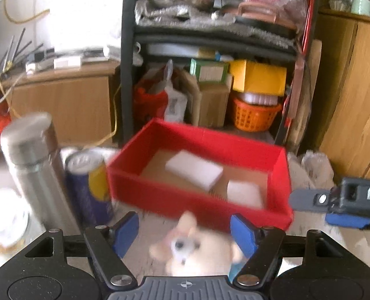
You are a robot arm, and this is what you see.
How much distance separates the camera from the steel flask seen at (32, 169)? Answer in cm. 17.3 centimeters
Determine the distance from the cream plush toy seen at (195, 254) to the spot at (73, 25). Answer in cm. 98.3 centimeters
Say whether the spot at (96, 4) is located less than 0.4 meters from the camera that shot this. no
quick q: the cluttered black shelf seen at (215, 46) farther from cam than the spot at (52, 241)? yes
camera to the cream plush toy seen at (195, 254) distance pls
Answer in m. 0.222 meters
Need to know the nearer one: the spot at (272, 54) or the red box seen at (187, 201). the red box seen at (187, 201)
